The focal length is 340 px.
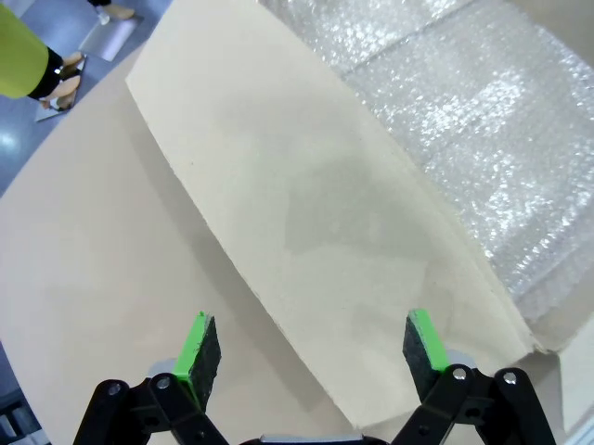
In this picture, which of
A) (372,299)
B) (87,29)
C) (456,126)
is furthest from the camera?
(87,29)

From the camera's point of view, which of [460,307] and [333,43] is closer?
[460,307]

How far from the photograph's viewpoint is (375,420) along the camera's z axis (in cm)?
18.2

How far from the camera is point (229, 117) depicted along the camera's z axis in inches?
7.77

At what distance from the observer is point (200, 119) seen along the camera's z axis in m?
0.210

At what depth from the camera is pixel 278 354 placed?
0.250m

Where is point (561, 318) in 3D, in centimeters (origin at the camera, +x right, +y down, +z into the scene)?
(14.8, 5.1, 14.2)

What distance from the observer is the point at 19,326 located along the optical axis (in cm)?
29.5

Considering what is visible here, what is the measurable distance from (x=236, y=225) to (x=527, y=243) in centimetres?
20.9

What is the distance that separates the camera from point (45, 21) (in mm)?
1732

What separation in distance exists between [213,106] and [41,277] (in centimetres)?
28.1

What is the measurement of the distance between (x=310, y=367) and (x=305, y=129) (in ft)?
0.466

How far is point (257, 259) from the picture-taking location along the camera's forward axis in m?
0.203

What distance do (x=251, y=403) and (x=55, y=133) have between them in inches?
14.23

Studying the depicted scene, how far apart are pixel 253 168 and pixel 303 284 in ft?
0.239

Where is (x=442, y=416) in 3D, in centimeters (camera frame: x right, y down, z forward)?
(3.9, 5.1, 7.5)

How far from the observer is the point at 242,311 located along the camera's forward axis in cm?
25.8

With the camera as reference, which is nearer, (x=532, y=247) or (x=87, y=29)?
(x=532, y=247)

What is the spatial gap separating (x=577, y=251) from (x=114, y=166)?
0.399m

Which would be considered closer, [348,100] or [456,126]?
[348,100]

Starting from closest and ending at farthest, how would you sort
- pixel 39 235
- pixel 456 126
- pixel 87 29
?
1. pixel 456 126
2. pixel 39 235
3. pixel 87 29

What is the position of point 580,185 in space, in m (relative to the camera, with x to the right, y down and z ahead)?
(0.229, -0.033, 0.200)

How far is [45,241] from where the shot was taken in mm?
299
